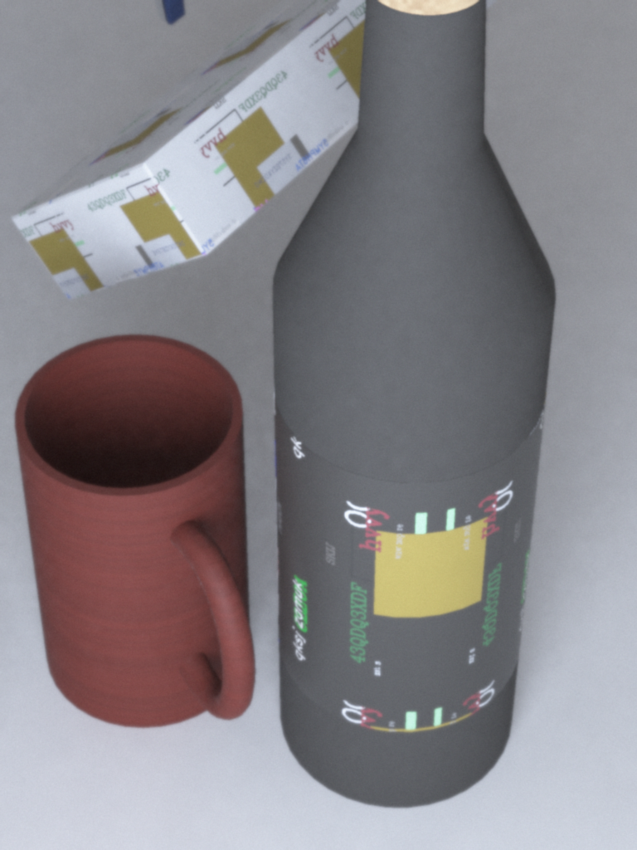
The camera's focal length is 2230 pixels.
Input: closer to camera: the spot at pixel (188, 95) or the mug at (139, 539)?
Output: mug at (139, 539)
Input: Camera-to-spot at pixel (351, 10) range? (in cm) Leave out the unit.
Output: 76.6
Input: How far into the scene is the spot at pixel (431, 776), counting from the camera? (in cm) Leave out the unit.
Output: 69.3
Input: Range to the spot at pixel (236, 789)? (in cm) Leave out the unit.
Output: 70.8
